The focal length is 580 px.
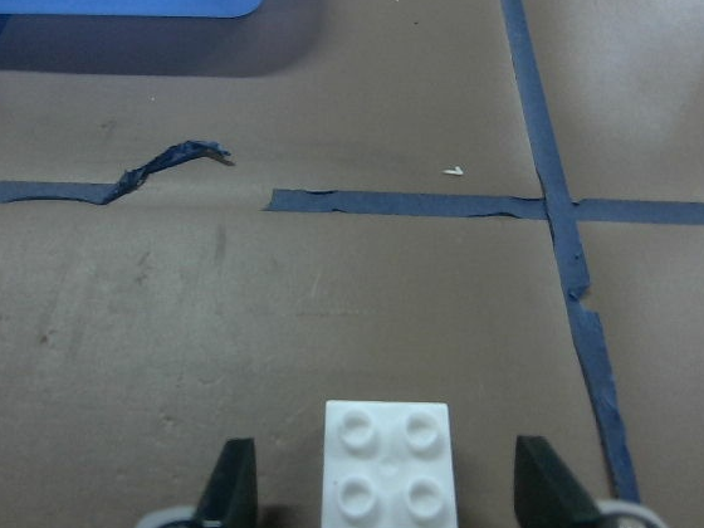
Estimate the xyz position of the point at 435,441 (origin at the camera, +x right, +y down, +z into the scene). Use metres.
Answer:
(0.020, 0.044, 0.144)

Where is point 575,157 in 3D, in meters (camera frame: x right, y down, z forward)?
(0.086, -0.041, 0.227)

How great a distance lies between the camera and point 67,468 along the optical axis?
0.16 metres

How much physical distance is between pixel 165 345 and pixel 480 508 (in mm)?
103

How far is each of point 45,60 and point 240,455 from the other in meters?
0.20

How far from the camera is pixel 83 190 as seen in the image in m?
0.21

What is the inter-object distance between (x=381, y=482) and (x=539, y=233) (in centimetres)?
10.9

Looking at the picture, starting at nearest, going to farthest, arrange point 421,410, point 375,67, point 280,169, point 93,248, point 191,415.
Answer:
point 421,410, point 191,415, point 93,248, point 280,169, point 375,67

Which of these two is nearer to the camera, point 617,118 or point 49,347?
point 49,347

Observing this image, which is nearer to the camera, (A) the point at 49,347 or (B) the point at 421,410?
(B) the point at 421,410

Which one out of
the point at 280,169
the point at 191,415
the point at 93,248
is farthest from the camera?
the point at 280,169

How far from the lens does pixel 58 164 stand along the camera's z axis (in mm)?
218

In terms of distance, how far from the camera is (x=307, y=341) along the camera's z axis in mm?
183

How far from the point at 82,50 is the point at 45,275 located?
115 millimetres

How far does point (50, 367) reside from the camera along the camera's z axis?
17.6 centimetres

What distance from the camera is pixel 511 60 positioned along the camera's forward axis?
0.26 metres

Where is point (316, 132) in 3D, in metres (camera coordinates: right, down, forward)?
(-0.014, -0.052, 0.230)

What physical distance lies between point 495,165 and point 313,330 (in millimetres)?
97

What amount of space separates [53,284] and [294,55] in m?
0.14

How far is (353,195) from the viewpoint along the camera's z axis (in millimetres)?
214

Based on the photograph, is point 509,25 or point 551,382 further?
point 509,25

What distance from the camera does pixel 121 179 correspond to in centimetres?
21.2

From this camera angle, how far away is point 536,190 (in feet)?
0.71
